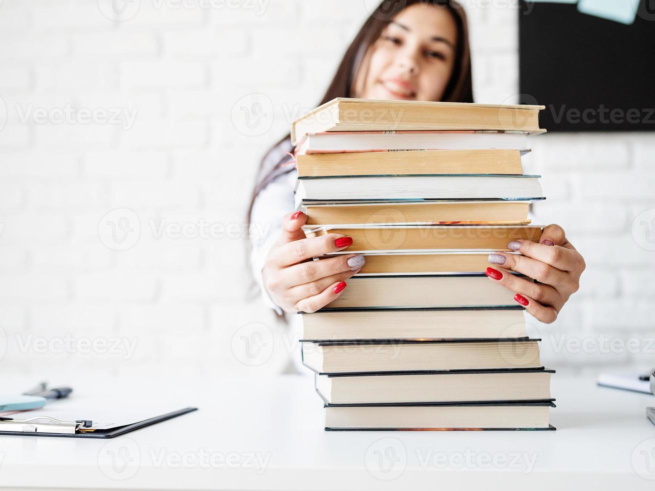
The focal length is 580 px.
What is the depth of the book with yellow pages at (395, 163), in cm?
62.2
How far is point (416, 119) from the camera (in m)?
0.613
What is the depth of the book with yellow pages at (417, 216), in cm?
62.7
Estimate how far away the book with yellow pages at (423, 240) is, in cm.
63.1
